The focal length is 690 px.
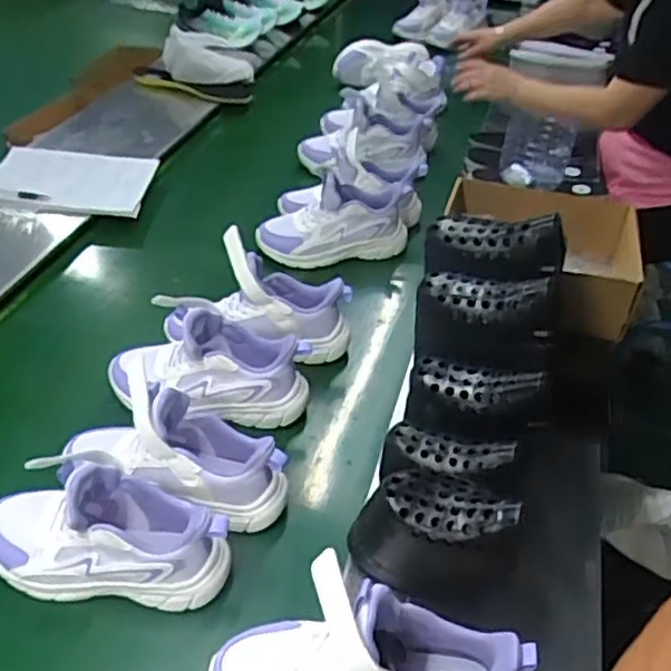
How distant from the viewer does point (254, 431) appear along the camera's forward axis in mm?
820

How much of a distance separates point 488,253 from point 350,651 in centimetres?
45.5

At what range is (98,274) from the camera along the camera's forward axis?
1076 millimetres

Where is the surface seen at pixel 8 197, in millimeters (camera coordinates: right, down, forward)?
(-528, -222, 1120)

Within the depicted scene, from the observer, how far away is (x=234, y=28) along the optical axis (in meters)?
1.723

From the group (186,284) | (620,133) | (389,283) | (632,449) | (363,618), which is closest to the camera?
(363,618)

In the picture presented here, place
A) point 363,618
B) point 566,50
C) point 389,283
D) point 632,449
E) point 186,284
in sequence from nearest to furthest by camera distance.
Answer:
point 363,618 → point 186,284 → point 389,283 → point 632,449 → point 566,50

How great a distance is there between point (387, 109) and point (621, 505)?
0.805 metres

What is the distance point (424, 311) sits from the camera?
29.04 inches

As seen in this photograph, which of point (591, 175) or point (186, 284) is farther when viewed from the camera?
point (591, 175)

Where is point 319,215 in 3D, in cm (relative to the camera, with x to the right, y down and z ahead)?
(-2.5, -18.5, 107.1)

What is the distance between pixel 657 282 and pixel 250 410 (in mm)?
1544

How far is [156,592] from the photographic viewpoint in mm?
636

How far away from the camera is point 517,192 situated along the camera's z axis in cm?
102.7

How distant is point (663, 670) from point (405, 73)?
134.3 centimetres

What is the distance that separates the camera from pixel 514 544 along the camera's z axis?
55.6 centimetres

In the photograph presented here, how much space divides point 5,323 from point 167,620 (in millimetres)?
514

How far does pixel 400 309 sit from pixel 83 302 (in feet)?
1.600

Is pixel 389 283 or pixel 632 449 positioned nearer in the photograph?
pixel 389 283

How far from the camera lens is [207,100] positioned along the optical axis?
5.069 ft

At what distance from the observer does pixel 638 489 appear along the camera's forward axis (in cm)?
105.7

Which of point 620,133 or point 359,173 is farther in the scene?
point 620,133

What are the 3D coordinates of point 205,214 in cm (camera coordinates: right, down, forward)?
(-22.5, -21.0, 120.2)
